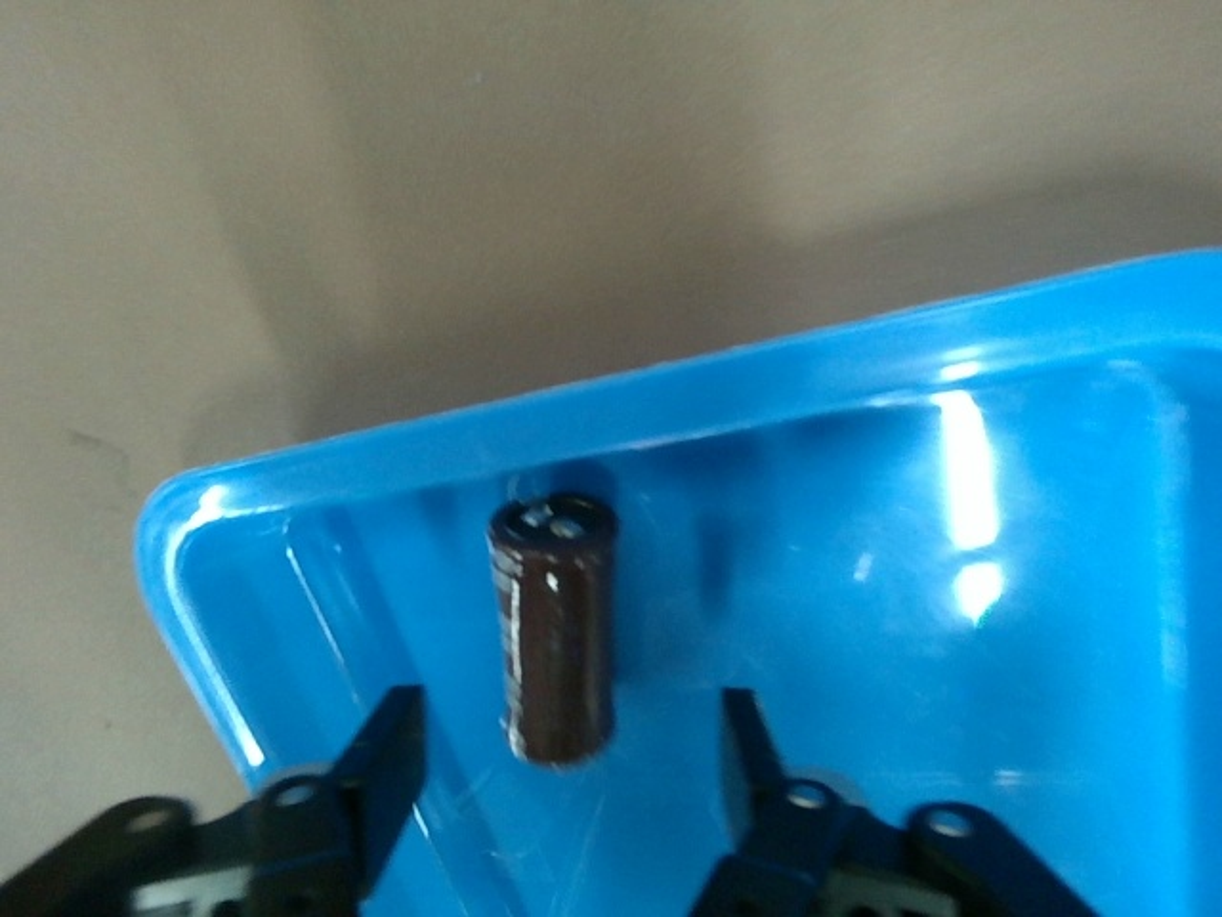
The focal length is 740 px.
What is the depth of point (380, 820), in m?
0.119
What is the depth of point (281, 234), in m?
0.175
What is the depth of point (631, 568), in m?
0.184
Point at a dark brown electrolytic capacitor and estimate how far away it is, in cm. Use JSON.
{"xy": [554, 543], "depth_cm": 16.0}
